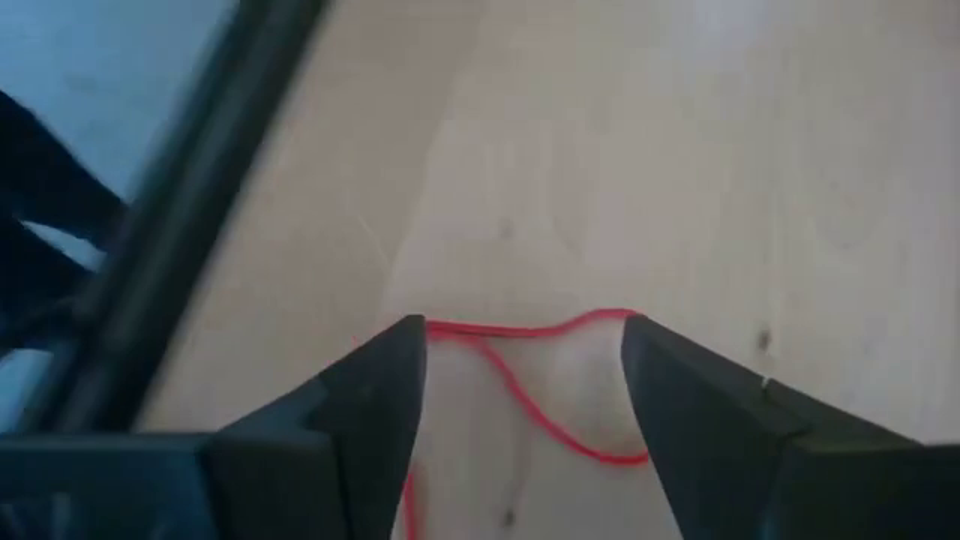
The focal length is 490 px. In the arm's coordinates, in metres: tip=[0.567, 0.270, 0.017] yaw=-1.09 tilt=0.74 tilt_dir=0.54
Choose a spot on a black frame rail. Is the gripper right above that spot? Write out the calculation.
Black frame rail: at (197, 225)
Going straight down, the gripper lands at: (521, 358)
Error right in the image ≈ -0.089 m
Error up in the image ≈ 0.036 m
Image right, in the arm's axes = (cos(yaw), sin(yaw)) = (cos(-1.09), sin(-1.09)) = (0.462, -0.887)
Image up, in the arm's axes = (-sin(yaw), cos(yaw)) = (0.887, 0.462)
Move = error right × image right + error up × image up = -0.089 × (0.462, -0.887) + 0.036 × (0.887, 0.462) = (-0.009, 0.096) m
Target = tip + move = (0.567, 0.270) + (-0.009, 0.096) = (0.558, 0.366) m
Distance to move = √((-0.009)² + 0.096²) = 0.096 m
Lined up (within 0.02 m)? 0.096 ≥ 0.02, so no
